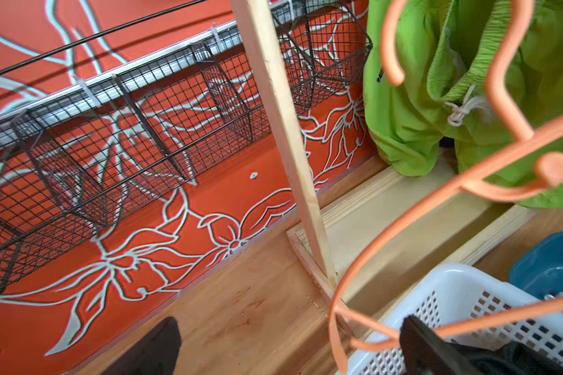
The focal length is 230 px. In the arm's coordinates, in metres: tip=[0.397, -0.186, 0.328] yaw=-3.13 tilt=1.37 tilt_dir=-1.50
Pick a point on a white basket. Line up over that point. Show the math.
White basket: pixel (458, 293)
Where the gripper would land: below the picture
Gap right in the picture ≈ 0.162 m
Gap up in the picture ≈ 0.119 m
Picture right, in the arm's axes = (cos(yaw), sin(yaw)) = (cos(-3.13), sin(-3.13)) = (-1.000, -0.012)
Picture up, in the arm's axes = (-sin(yaw), cos(yaw)) = (0.012, -1.000)
Move = gap right × picture right + gap up × picture up = 0.162 × (-1.000, -0.012) + 0.119 × (0.012, -1.000) = (-0.161, -0.121) m
Target = tip + move = (0.397, -0.186) + (-0.161, -0.121) = (0.236, -0.307) m
Distance to move = √((-0.161)² + (-0.121)²) = 0.201 m
Lined up to begin with (within 0.02 m)? 0.201 ≥ 0.02, so no
